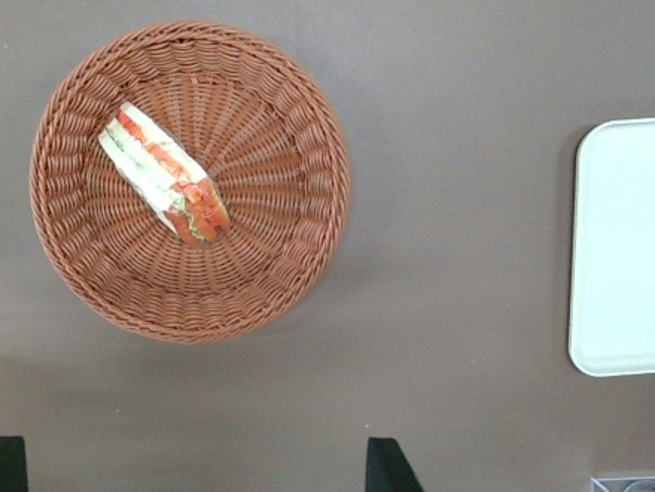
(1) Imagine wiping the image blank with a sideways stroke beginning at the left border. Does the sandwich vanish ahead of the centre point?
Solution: yes
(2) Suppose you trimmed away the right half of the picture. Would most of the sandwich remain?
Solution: yes
